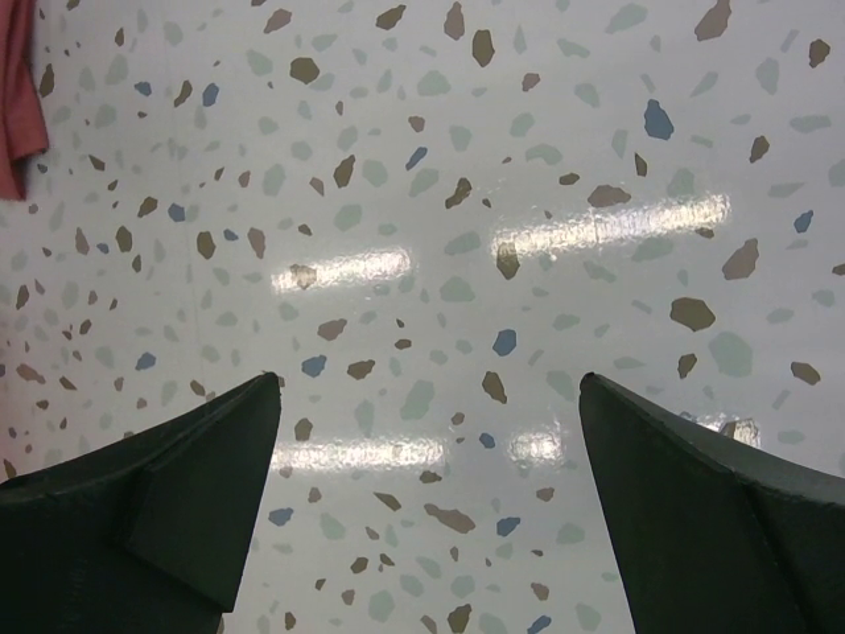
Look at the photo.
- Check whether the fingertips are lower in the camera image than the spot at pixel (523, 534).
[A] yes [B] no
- [B]
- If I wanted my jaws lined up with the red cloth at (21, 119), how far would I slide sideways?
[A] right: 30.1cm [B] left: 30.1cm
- [B]
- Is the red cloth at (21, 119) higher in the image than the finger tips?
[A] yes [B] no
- [A]
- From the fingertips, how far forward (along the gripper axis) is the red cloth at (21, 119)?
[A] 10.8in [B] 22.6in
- [A]
